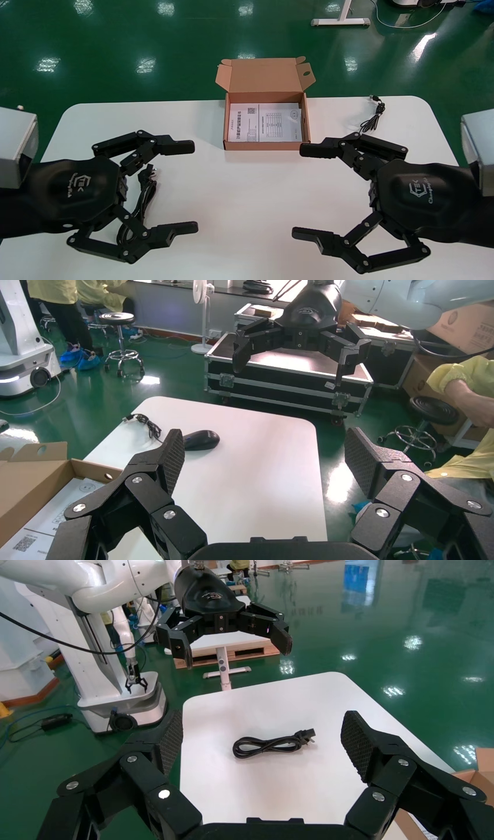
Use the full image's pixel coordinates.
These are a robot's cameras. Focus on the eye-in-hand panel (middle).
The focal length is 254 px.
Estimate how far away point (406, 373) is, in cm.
257.6
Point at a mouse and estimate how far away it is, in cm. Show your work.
Pixel: (200, 439)
Opposite edges: (200, 430), (202, 450)
Apparent size = sqrt((202 - 200)^2 + (450 - 430)^2) = 20 px
Actual size: about 5.1 cm
Depth = focal length * actual size / apparent size = 254 * 5.1 / 20 = 64.8 cm
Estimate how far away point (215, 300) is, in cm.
290.1
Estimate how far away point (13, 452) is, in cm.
58.3
